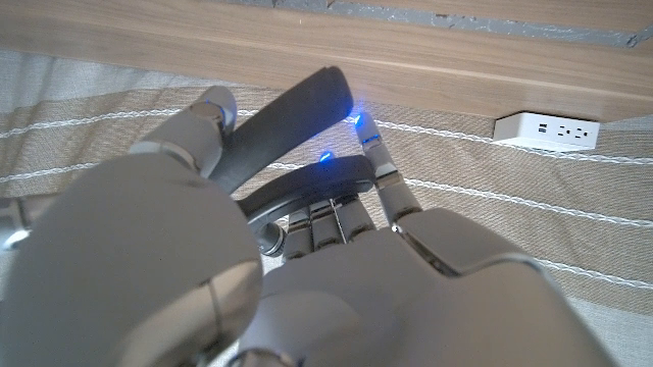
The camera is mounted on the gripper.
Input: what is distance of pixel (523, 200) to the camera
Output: 44.8 cm.
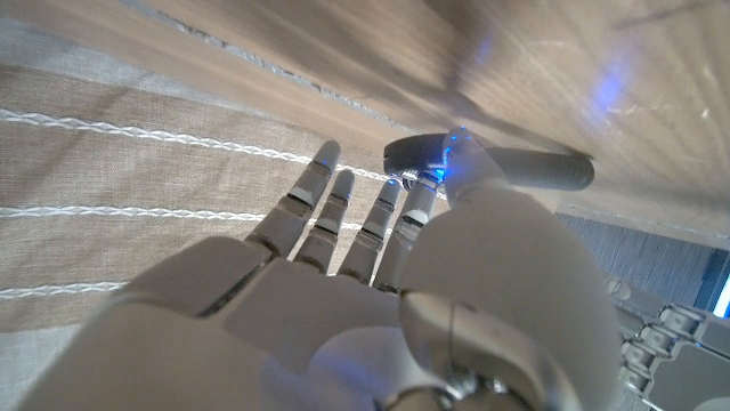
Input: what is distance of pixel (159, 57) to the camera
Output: 25.6 cm.
